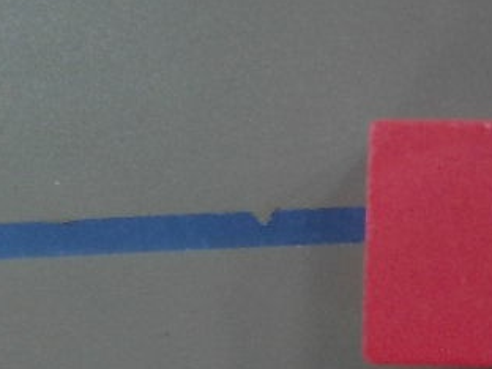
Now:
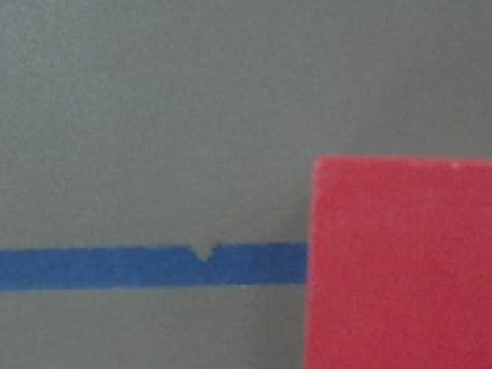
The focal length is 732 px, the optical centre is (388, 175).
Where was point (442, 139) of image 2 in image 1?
[471, 113]
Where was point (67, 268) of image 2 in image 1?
[144, 234]
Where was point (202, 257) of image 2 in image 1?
[263, 222]
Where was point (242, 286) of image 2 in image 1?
[297, 246]
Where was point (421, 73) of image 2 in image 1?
[452, 56]
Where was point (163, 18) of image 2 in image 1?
[224, 13]
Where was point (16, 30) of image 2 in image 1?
[96, 27]
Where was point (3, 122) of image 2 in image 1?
[87, 107]
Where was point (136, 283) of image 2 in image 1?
[205, 245]
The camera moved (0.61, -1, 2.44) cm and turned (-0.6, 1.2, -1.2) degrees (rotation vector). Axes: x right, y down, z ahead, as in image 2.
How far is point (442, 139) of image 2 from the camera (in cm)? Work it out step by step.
Match in image 1: (471, 113)
Lens distortion: small
With the camera's turn undone = (471, 113) rotated by (0.6, -1.2, 1.2) degrees = (457, 107)
Shift in y = 107 − 139 = -32 px
Pixels from centre = 107 − 175 = -68 px
Depth = (focal length × move down − pixels from centre × move ahead) ÷ shift = (732 × (-1) − (-68) × 2.44) ÷ (-32) = (-732 − (-165.92)) ÷ (-32) = -566.08 ÷ (-32) = 17.7 cm
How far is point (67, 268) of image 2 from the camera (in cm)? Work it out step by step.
Match in image 1: (144, 234)
Lens distortion: small
With the camera's turn undone = (144, 234) rotated by (0.6, -1.2, 1.2) degrees = (126, 221)
Shift in x = 126 − 67 = 59 px
Pixels from centre = 126 − 388 = -262 px
Depth = (focal length × move right − pixels from centre × move ahead) ÷ shift = (732 × 0.61 − (-262) × 2.44) ÷ 59 = (446.52 − (-639.28)) ÷ 59 = 1085.8 ÷ 59 = 18.4 cm
